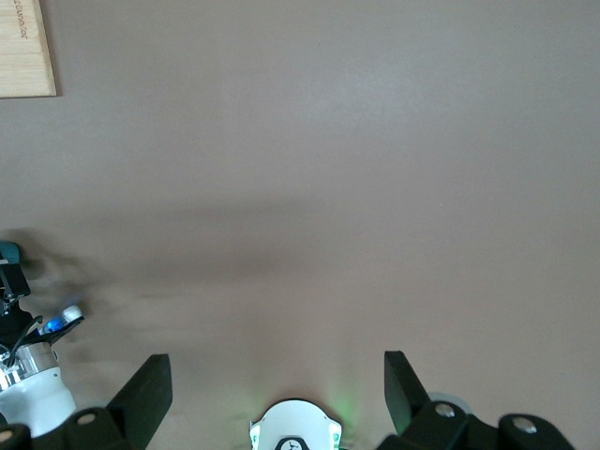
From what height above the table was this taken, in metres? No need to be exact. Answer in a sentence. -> It's 0.63 meters up.
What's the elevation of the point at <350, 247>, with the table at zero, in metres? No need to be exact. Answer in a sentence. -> Its height is 0.00 meters.
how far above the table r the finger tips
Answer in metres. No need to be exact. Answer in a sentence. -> I'd estimate 0.49 meters.
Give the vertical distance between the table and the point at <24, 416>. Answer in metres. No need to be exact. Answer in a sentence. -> Its height is 0.21 meters.
